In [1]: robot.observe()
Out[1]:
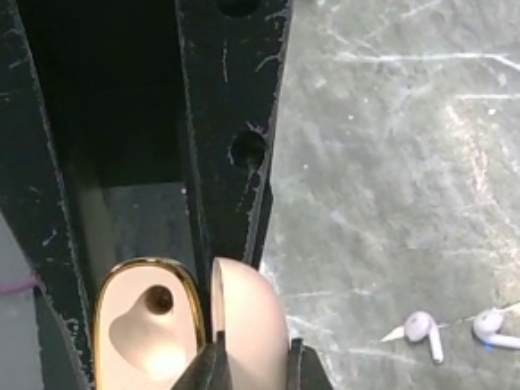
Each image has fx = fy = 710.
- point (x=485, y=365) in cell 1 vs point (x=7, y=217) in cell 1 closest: point (x=7, y=217) in cell 1
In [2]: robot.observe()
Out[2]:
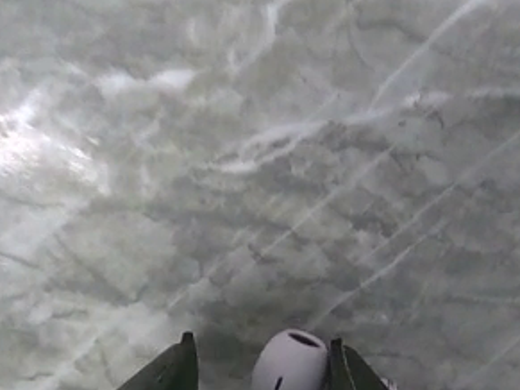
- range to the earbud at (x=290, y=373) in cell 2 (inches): 5.7
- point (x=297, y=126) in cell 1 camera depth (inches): 18.9
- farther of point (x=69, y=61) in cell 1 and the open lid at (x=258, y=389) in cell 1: point (x=69, y=61) in cell 1
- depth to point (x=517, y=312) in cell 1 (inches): 15.7
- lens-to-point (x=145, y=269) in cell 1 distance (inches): 6.0
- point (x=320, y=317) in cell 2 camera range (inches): 5.9
